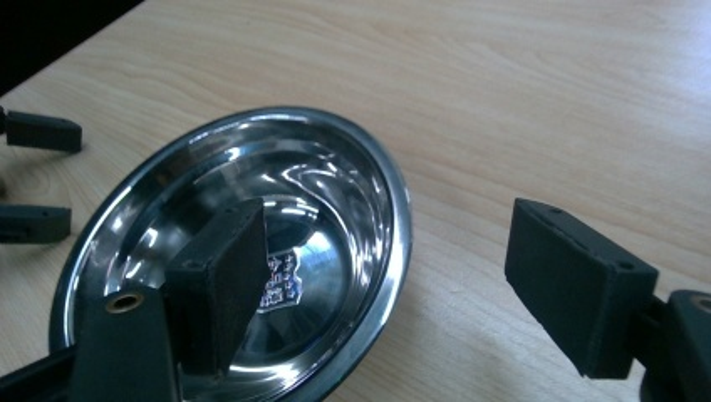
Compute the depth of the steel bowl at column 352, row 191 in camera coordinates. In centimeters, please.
16.0 cm
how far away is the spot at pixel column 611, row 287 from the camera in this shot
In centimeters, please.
6.4 cm
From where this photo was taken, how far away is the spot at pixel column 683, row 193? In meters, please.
0.154 m
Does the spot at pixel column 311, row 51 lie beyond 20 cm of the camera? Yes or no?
yes
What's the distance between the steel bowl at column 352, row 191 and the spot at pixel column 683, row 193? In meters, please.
0.140 m
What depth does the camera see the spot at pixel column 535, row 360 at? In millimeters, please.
131 mm
